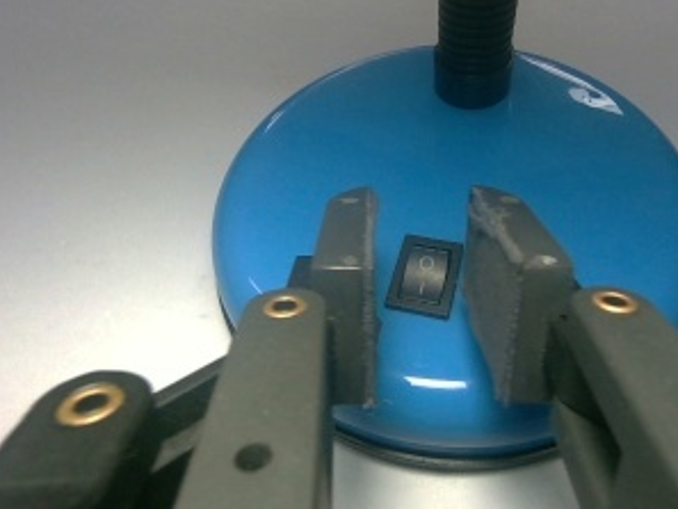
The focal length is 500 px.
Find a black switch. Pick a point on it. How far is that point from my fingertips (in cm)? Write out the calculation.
Where the fingertips would meet: pixel (423, 273), depth ≈ 11.2 cm
Black switch: pixel (428, 263), depth ≈ 11.7 cm
Ahead = object depth − fingertip depth = 11.7 − 11.2 = 0.5 cm
Right of the fingertips ≈ 0.1 cm
Down from the fingertips ≈ -0.2 cm
Total distance = √(ahead² + right² + down²) = √(0.5² + 0.1² + (-0.2)²) = 0.5 cm
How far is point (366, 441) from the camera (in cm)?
11.4
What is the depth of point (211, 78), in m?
0.204
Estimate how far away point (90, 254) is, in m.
0.154
